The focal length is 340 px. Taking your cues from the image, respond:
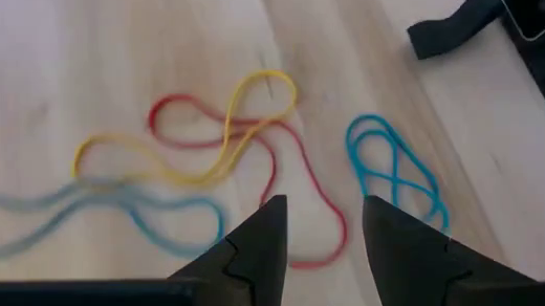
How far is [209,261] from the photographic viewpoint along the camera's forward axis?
66 millimetres

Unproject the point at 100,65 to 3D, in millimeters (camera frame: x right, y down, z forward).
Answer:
(-105, -53, 213)

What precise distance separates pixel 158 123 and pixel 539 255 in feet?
0.714

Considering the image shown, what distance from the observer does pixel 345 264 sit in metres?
0.172

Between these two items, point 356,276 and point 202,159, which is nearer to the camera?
point 356,276

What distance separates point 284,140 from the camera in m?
0.191

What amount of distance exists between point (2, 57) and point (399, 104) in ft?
0.800

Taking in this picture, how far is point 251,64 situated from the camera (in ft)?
0.675

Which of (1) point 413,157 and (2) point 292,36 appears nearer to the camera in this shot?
(1) point 413,157

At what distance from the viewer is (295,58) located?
20.5 cm

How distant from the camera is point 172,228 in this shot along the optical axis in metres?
0.183

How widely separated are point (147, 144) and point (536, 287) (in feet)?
0.623

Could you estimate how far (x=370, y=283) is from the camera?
0.169 metres

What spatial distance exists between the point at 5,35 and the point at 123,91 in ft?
0.294

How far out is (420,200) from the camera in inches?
6.96

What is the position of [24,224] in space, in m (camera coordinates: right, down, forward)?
(-0.132, 0.038, 0.190)

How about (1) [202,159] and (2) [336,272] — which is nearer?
(2) [336,272]
